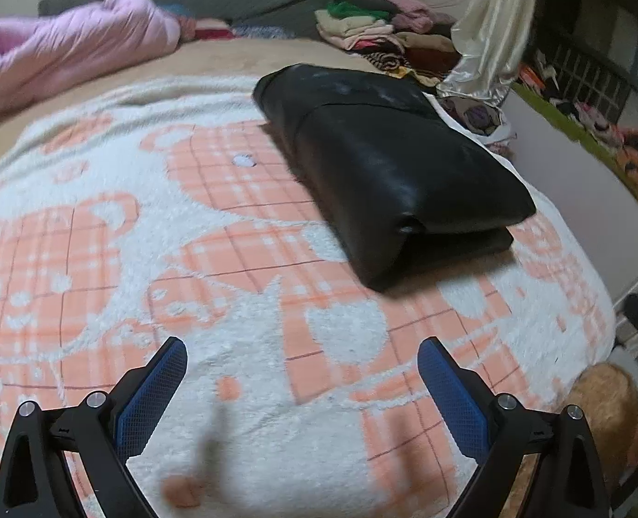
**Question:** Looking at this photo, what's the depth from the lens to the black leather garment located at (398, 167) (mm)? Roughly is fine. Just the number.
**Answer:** 195

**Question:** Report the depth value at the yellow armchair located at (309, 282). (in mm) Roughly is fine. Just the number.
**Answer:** Not in the image.

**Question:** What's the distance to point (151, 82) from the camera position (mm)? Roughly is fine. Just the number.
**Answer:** 456

